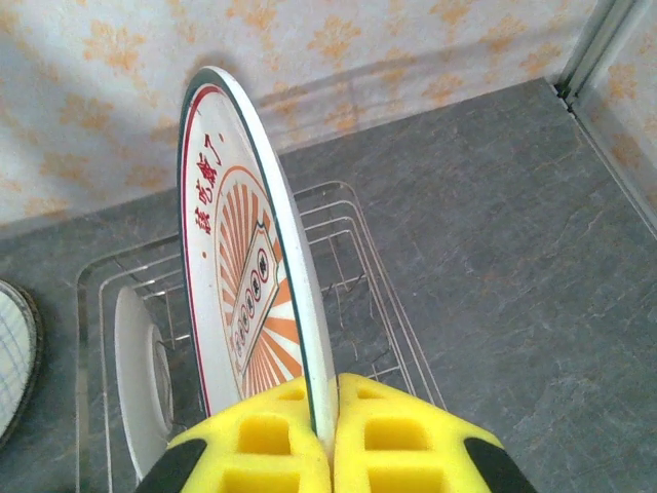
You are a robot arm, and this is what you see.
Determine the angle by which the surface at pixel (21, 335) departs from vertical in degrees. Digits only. 79
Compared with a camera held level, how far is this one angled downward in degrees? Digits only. 66
